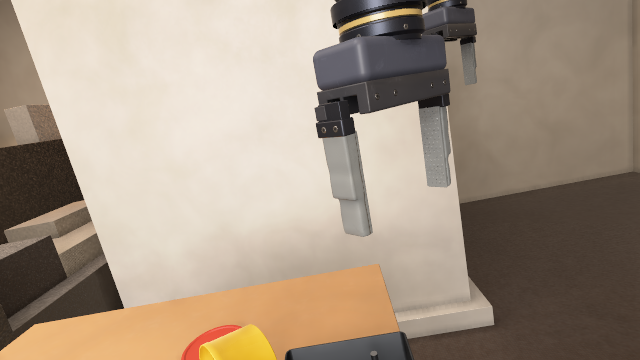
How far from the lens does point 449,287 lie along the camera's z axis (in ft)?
5.447

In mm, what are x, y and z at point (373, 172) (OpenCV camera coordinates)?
(236, -33, 1542)

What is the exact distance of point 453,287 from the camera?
1.660 metres

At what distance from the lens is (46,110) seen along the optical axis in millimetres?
2653

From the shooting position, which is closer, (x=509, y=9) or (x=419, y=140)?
(x=419, y=140)

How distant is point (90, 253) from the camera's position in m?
1.813

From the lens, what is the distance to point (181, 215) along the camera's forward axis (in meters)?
1.605

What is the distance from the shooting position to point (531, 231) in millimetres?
2416

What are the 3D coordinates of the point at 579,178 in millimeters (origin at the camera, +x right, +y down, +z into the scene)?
(2325, -13, 3125)

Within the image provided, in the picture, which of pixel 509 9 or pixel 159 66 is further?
pixel 509 9

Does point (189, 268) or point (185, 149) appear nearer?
point (185, 149)

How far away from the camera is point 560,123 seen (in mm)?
3020

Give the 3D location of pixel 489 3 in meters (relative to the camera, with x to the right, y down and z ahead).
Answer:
(1.369, -1.426, 2.817)

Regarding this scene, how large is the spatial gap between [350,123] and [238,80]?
134.4 centimetres

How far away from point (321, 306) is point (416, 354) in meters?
1.139

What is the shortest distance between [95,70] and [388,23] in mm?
1622

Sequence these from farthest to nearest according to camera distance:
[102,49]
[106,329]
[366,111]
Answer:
[102,49]
[106,329]
[366,111]

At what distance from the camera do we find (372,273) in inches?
28.13

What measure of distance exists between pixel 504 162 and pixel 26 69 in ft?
13.946

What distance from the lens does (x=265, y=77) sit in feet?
4.788

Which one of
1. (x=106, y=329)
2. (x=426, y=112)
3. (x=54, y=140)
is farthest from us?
(x=54, y=140)

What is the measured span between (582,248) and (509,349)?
1036 millimetres

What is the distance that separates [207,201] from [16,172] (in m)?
1.630
